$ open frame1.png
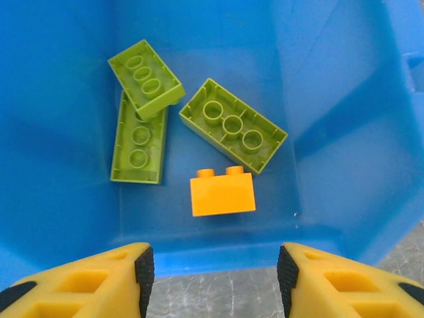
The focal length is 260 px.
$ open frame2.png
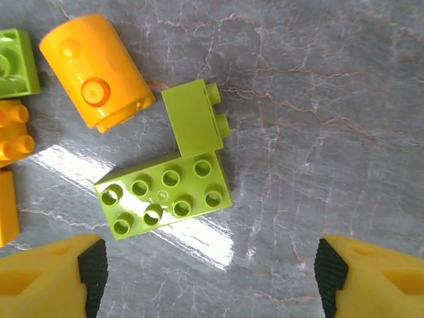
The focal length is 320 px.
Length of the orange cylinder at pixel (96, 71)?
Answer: 4.9 cm
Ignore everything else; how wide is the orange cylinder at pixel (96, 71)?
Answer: 3.3 cm
